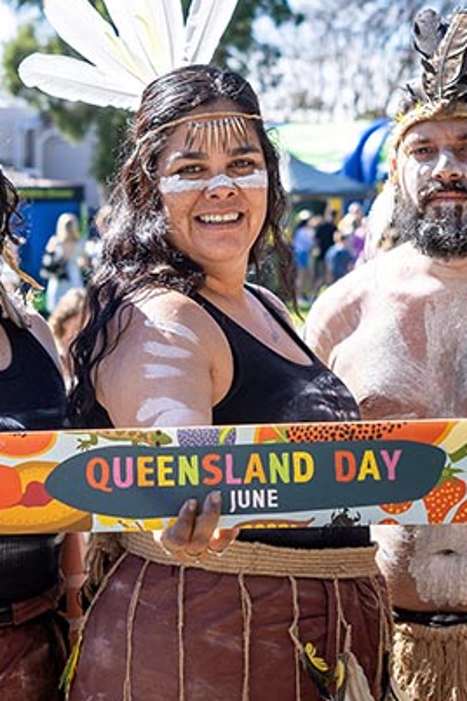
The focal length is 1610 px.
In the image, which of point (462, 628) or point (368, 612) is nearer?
point (368, 612)

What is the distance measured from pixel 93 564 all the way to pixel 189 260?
0.48 meters

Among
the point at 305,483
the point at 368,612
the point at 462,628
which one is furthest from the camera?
the point at 462,628

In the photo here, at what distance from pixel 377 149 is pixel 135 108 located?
1.61ft

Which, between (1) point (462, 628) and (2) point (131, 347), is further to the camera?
(1) point (462, 628)

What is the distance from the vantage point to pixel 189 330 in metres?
2.07

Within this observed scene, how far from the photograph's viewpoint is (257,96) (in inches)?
84.3

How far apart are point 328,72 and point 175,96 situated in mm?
300

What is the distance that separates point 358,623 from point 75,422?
497 mm

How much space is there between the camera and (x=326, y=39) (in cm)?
225

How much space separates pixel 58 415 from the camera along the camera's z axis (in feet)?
7.19

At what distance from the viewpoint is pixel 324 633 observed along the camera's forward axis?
220 cm

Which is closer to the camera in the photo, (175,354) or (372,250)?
(175,354)

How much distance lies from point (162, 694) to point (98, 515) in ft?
1.09

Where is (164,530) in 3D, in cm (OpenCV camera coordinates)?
(-8, 22, 193)

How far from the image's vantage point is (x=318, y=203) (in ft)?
7.83

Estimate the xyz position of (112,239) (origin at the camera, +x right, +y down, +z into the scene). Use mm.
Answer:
(-167, -152, 2229)

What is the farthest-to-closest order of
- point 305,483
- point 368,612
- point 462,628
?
point 462,628 > point 368,612 > point 305,483

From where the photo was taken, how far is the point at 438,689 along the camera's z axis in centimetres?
270

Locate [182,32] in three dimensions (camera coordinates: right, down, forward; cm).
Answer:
(-7, -41, 209)

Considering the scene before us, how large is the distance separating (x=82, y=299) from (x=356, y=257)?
2.09ft

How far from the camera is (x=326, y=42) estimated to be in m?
2.26

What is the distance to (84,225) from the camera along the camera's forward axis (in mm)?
2366
